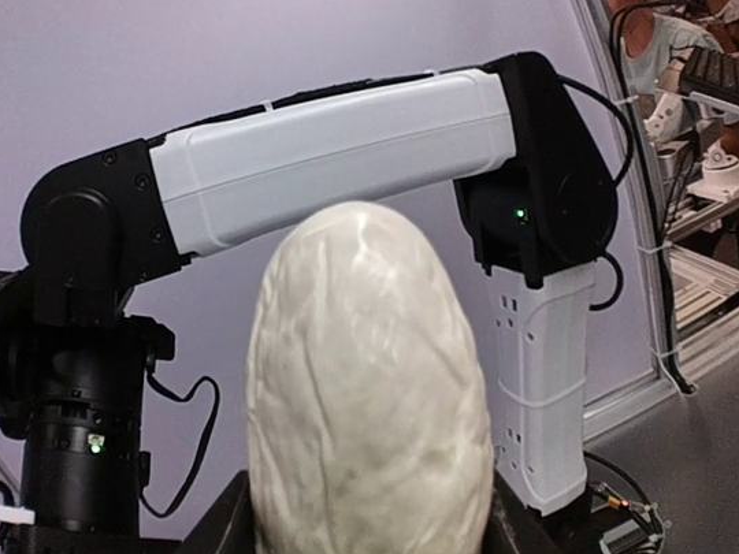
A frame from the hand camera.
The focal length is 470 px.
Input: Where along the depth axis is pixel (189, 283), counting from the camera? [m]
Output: 0.502 m
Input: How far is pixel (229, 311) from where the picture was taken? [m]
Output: 0.513 m
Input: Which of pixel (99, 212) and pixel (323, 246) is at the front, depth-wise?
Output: Pixel (323, 246)
